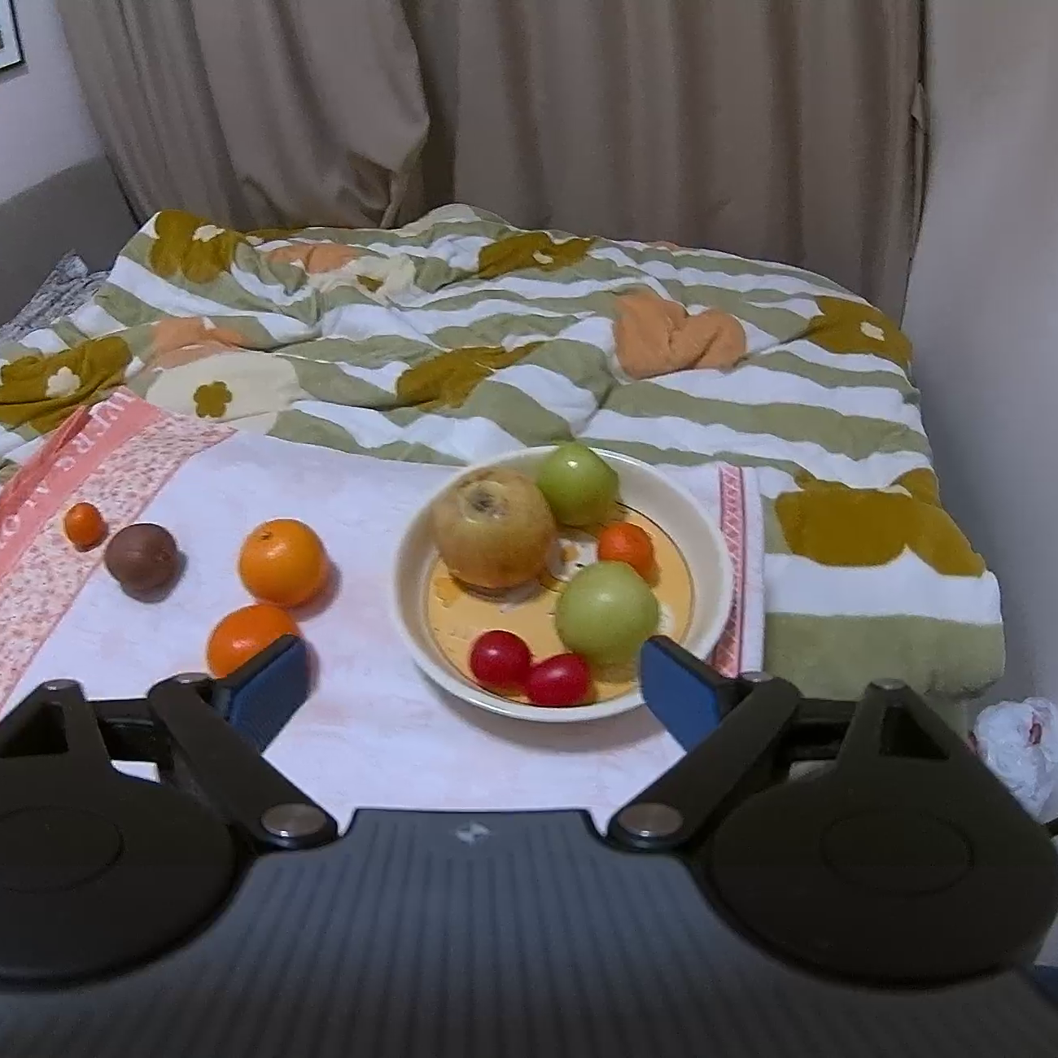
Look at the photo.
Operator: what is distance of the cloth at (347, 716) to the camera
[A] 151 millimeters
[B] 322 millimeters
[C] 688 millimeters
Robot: [B] 322 millimeters
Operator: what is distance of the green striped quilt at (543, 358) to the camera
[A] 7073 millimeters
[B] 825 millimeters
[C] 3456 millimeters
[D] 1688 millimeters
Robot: [B] 825 millimeters
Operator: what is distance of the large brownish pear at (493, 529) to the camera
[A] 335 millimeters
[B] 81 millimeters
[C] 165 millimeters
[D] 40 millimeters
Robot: [A] 335 millimeters
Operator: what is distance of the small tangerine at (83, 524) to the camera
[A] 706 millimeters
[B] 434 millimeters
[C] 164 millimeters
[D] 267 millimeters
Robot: [B] 434 millimeters
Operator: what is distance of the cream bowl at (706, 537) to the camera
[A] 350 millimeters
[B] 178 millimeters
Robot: [A] 350 millimeters
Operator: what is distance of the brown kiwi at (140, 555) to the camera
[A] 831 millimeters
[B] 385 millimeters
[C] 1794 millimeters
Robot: [B] 385 millimeters
